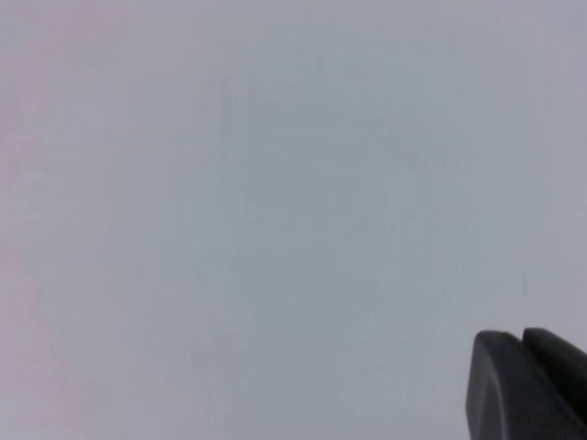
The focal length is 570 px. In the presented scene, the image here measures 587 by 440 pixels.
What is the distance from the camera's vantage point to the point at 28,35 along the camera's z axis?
1.732 feet

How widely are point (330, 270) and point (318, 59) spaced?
0.201 metres

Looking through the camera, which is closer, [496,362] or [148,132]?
[496,362]

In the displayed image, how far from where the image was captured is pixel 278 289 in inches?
21.85

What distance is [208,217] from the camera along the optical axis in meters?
0.547

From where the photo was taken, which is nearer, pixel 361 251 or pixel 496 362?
pixel 496 362

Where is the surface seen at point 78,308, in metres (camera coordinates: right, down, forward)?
(-0.207, 0.085, 0.550)

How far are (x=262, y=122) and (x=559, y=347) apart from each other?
461mm

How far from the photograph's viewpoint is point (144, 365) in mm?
557

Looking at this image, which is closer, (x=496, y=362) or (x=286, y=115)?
(x=496, y=362)

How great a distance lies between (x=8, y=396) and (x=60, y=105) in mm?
284

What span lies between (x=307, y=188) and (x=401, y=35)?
0.167m

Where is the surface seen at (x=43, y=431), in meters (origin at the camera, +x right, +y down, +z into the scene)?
(-0.244, 0.207, 0.558)

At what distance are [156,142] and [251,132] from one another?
0.293 ft

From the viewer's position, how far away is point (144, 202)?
54.5 cm

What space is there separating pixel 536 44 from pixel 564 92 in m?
0.052

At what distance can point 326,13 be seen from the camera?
0.534 metres

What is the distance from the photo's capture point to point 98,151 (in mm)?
540

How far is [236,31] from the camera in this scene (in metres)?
0.534

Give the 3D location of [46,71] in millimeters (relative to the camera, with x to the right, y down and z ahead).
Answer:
(-227, -137, 532)

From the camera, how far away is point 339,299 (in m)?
0.557
